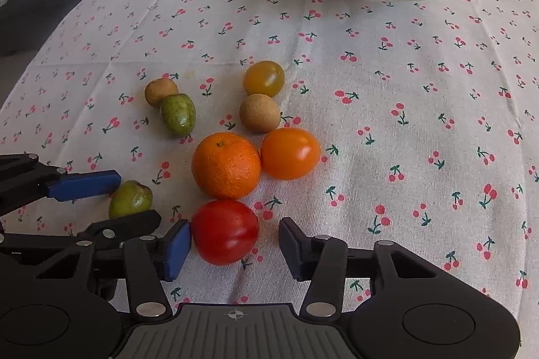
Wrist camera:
For which would a laser rangefinder at the camera measure a shorter light flight time: the red tomato seen at column 224, row 232 or the brown kiwi?
A: the red tomato
B: the brown kiwi
-> A
If the red tomato seen at column 224, row 232 were perfectly sharp in this shot, would any blur on the yellow tomato seen at column 263, row 77 come from it being behind the focus or in front of the focus?
A: behind the focus
B: in front of the focus
-> A
